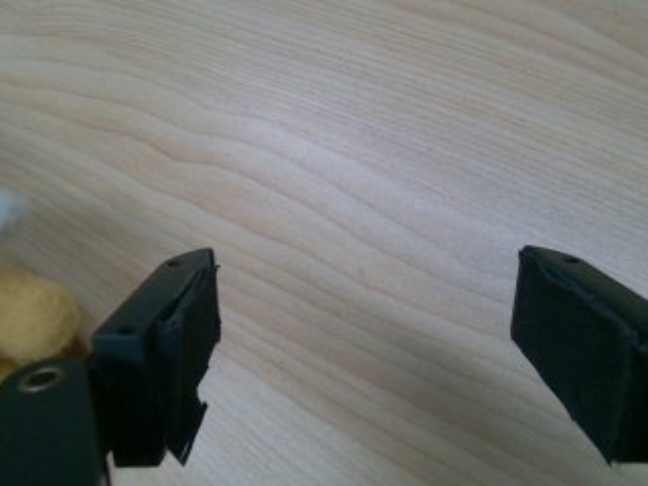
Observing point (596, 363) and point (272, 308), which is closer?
point (596, 363)

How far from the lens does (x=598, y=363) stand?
2.86 inches

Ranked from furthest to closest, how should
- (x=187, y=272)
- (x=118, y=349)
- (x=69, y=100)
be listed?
(x=69, y=100)
(x=187, y=272)
(x=118, y=349)

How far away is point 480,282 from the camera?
0.149 metres

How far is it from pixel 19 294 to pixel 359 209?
116 mm

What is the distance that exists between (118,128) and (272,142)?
0.245 feet

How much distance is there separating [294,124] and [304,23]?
0.055 metres

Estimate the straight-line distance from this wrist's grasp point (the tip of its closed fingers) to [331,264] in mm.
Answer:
48

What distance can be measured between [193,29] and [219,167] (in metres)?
0.081

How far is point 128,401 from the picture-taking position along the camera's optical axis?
66 millimetres

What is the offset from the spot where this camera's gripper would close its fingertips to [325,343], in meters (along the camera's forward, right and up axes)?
(0.039, -0.009, -0.028)

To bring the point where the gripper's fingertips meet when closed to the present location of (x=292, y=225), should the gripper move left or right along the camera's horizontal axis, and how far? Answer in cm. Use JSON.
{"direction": "left", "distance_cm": 2.2}

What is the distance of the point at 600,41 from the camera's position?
0.563ft

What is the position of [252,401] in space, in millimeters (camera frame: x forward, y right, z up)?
(149, -24, -54)

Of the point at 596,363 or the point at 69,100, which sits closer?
the point at 596,363

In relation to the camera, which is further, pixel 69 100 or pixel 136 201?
pixel 69 100

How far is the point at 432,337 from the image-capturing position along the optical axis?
0.145 meters

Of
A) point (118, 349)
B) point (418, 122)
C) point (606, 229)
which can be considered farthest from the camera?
point (418, 122)

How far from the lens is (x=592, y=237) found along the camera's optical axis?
148 millimetres

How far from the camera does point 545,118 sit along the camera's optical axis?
16.5 cm

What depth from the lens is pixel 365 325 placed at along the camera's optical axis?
0.151m

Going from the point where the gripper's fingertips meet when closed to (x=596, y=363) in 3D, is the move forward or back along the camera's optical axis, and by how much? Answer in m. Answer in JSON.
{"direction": "back", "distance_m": 0.039}

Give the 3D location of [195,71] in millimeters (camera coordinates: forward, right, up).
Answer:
(203, -59, 79)

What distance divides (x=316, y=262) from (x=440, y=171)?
0.189 feet

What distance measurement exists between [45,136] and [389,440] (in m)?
0.200

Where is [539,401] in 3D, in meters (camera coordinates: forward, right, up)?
(0.134, 0.066, -0.049)

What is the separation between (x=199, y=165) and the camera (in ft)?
0.606
